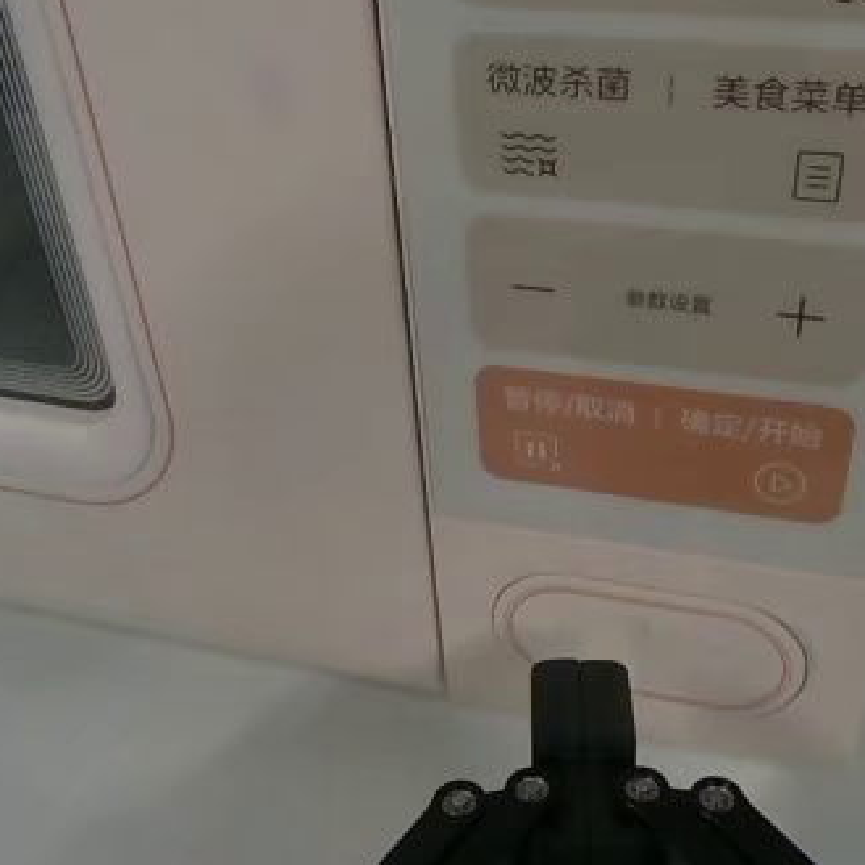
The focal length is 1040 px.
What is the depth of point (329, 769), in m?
0.217
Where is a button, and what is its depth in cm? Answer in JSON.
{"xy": [650, 645], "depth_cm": 19.1}
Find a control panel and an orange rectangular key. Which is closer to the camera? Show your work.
Control panel: at (671, 166), depth ≈ 14.0 cm
Orange rectangular key: at (666, 448), depth ≈ 16.5 cm
Compare the depths: 14.0 < 16.5
Closer to the camera: control panel
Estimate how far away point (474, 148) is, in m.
0.146
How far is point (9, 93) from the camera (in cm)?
16.8
